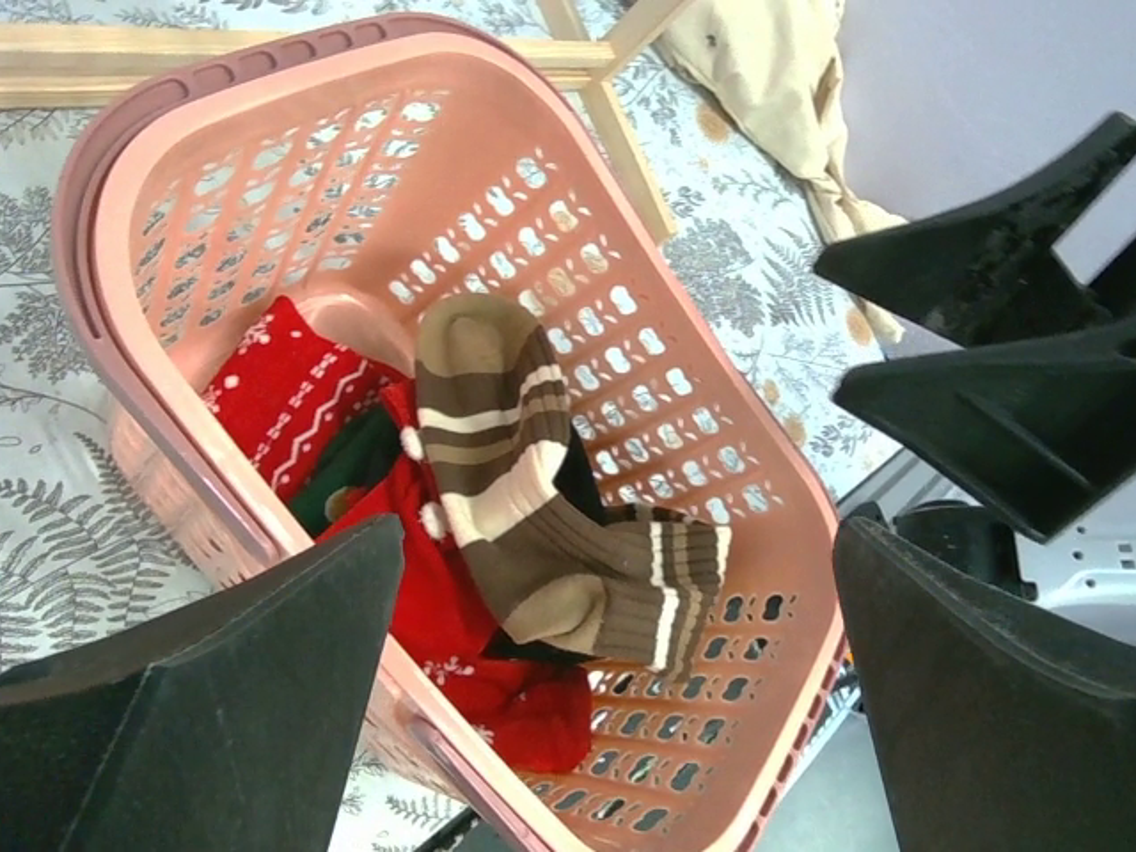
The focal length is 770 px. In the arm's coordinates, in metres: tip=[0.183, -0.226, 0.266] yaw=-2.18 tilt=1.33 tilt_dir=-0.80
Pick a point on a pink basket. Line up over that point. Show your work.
Pink basket: pixel (357, 169)
Where the gripper would land: (259, 649)
Gap right in the image ≈ -0.023 m (measured in the arm's xy plane; from this camera angle, the point appears right of the landing spot)
Gap up in the image ≈ 0.175 m
Image right, in the arm's axes = (cos(yaw), sin(yaw)) = (cos(-2.18), sin(-2.18)) = (-0.572, -0.820)
Image up, in the arm's axes = (-sin(yaw), cos(yaw)) = (0.820, -0.572)
Move = gap right × image right + gap up × image up = -0.023 × (-0.572, -0.820) + 0.175 × (0.820, -0.572) = (0.157, -0.081) m
New position = tip + move = (0.183, -0.226) + (0.157, -0.081) = (0.340, -0.307) m
Length of the move = √(0.157² + (-0.081)²) = 0.177 m
Lined up to begin with (within 0.02 m)? 0.177 ≥ 0.02, so no
